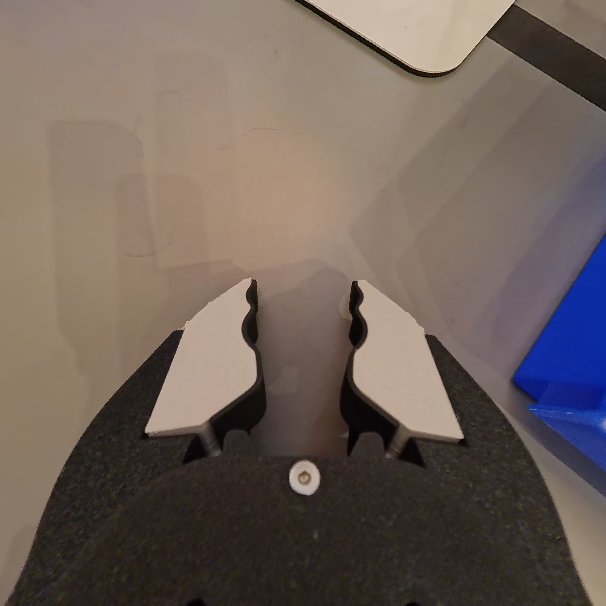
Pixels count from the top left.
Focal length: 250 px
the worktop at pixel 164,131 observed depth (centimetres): 16.8
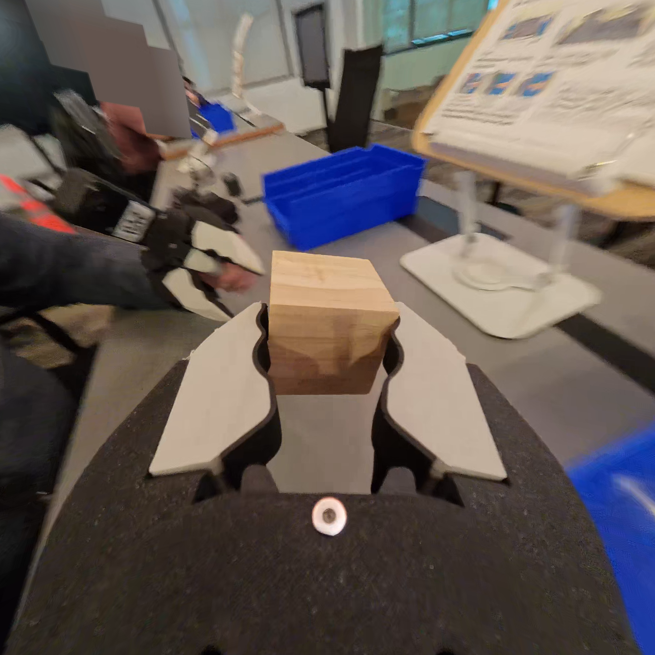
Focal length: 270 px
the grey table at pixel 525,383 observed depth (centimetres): 28.8
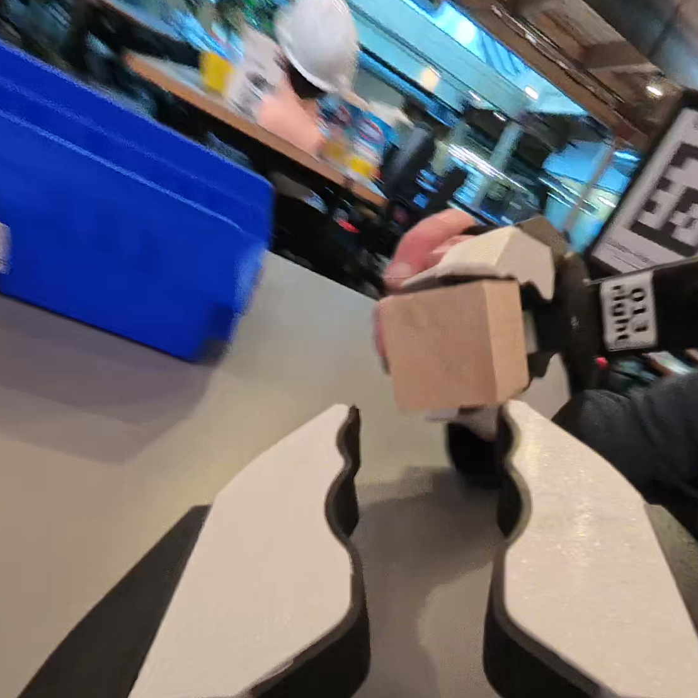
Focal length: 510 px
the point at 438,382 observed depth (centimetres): 16.8
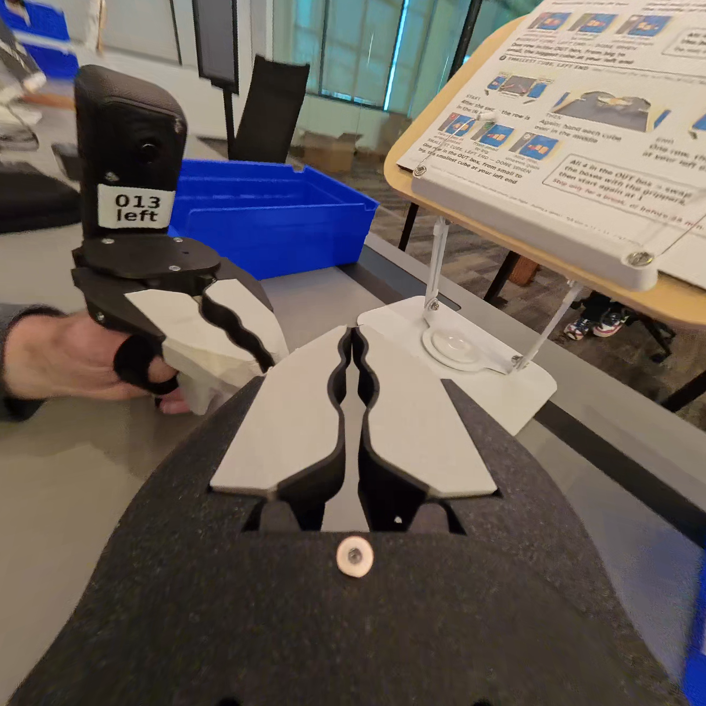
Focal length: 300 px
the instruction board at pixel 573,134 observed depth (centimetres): 25.0
